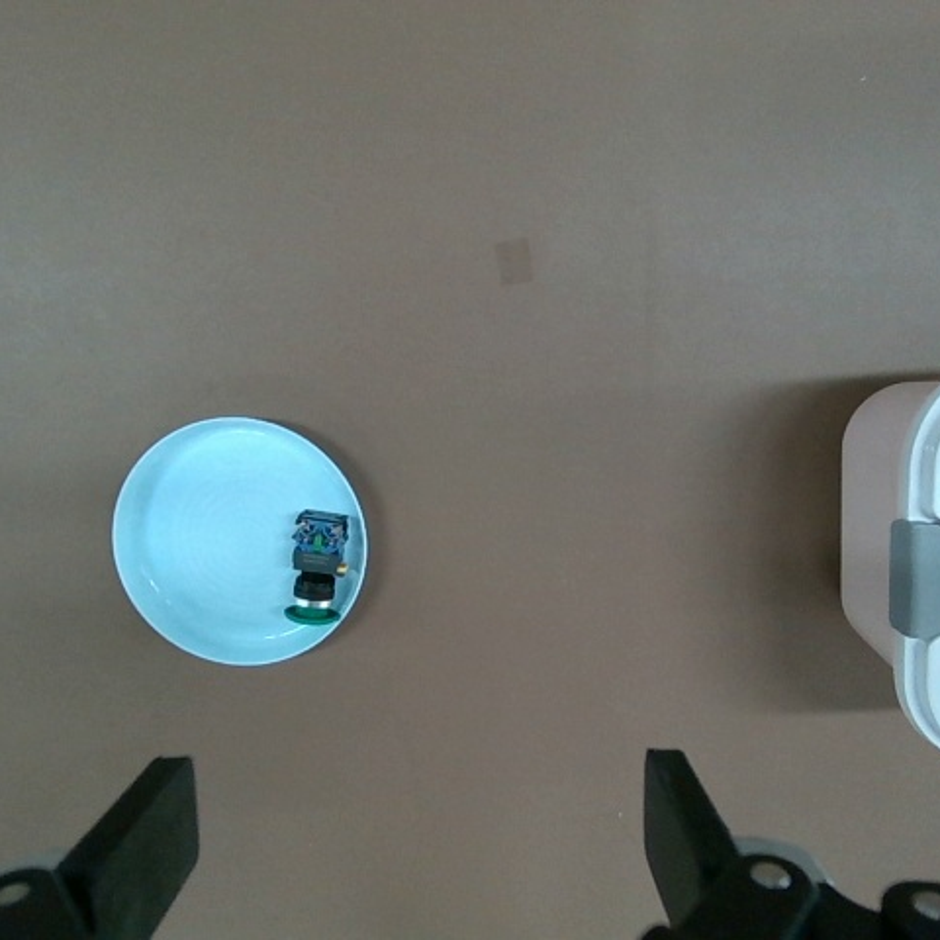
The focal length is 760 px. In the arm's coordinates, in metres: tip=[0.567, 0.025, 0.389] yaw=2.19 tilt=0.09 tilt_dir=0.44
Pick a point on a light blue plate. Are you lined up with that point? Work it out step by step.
Light blue plate: at (216, 494)
Spot straight below the gripper: (467, 467)
Offset right in the image ≈ -0.184 m
Offset up in the image ≈ -0.016 m
Image right, in the arm's axes = (cos(yaw), sin(yaw)) = (cos(2.19), sin(2.19)) = (-0.580, 0.814)
Image up, in the arm's axes = (-sin(yaw), cos(yaw)) = (-0.814, -0.580)
Move = offset right × image right + offset up × image up = -0.184 × (-0.580, 0.814) + (-0.016) × (-0.814, -0.580) = (0.120, -0.140) m
New position = tip + move = (0.567, 0.025) + (0.120, -0.140) = (0.687, -0.115) m
Length of the move = √(0.120² + (-0.140)²) = 0.184 m
Lined up (within 0.02 m)? 0.184 ≥ 0.02, so no
